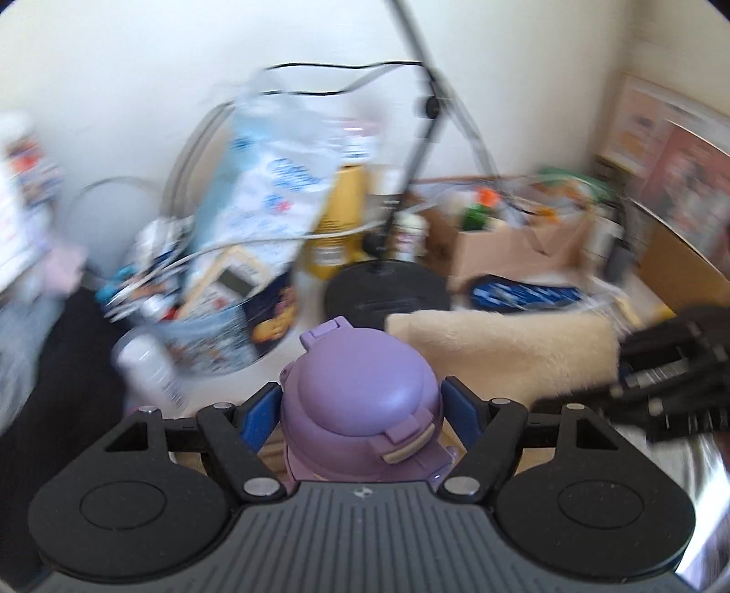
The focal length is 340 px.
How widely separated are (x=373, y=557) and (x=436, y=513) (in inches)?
0.58

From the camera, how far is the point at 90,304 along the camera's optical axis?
0.961 feet

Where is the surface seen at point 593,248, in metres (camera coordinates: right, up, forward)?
(0.394, 0.094, 0.480)

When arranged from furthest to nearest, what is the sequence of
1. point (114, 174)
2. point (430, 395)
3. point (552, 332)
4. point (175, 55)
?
point (114, 174)
point (175, 55)
point (552, 332)
point (430, 395)

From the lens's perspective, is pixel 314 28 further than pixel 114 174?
No

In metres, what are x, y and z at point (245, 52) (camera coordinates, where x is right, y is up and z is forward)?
(-0.152, 0.327, 0.337)

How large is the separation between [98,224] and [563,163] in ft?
2.879

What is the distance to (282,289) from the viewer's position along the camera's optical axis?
367 mm

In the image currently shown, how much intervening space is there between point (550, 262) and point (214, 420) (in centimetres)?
52.6

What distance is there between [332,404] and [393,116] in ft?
1.533

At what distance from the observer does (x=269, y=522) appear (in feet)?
0.154

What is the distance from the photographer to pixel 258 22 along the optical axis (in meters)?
0.313

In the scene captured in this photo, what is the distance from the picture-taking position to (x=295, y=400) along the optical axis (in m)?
0.130

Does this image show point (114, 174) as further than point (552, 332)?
Yes

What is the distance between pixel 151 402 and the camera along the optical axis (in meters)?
0.282

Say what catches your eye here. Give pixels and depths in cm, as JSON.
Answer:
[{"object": "purple lidded bottle", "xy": [362, 405], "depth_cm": 11.8}, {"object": "cloth", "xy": [502, 351], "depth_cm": 17.0}]

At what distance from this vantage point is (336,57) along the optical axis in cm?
37.6

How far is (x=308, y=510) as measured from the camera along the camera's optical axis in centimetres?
5.1
